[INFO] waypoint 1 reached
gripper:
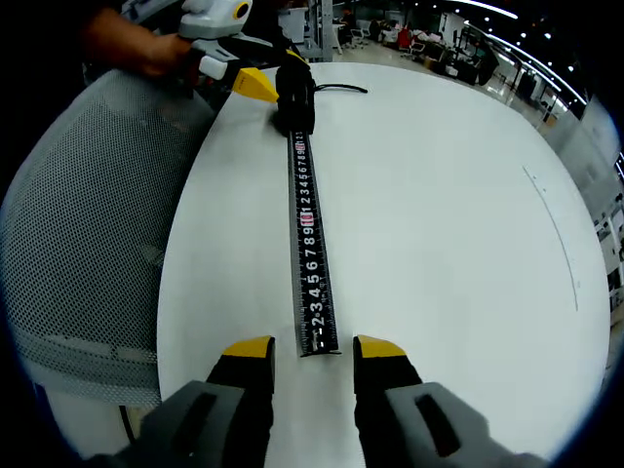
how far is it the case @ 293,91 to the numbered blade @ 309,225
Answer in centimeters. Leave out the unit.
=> 16.0
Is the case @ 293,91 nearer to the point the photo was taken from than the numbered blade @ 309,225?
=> no
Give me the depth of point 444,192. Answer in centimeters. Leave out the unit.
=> 19.6
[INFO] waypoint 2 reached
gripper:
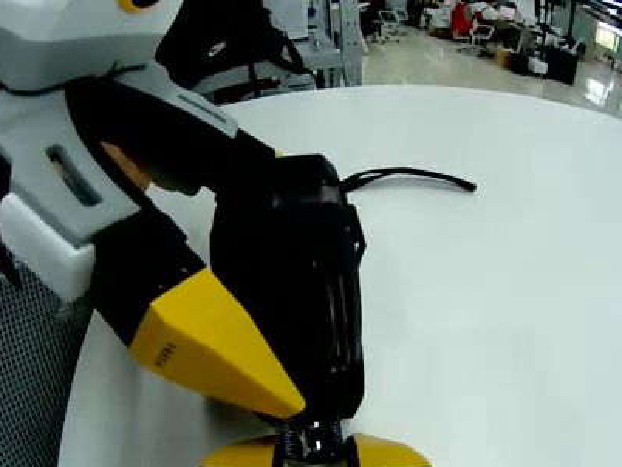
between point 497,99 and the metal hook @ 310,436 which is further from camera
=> point 497,99
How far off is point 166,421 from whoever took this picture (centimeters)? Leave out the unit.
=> 12.5
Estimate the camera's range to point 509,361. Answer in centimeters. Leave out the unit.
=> 13.0
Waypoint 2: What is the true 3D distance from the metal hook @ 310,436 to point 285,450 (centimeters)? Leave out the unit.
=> 1.1
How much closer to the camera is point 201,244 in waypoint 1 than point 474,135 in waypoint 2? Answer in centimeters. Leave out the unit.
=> 12.9
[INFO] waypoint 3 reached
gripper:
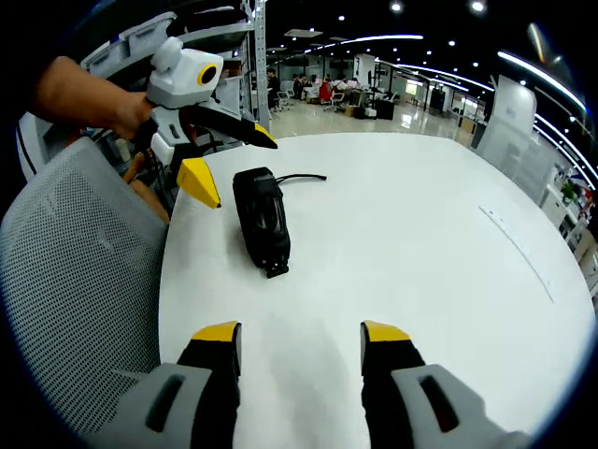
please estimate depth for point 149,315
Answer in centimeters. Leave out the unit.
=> 16.7
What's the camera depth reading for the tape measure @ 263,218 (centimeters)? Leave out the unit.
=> 18.0
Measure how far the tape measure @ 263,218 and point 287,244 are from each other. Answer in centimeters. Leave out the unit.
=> 3.8
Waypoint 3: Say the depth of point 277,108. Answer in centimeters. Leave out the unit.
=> 425.0
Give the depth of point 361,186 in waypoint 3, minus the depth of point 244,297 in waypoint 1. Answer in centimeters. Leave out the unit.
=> 18.1
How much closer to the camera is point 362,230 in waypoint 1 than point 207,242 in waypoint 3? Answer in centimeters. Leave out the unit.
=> 6.2
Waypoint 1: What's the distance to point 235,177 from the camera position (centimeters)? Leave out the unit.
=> 21.1
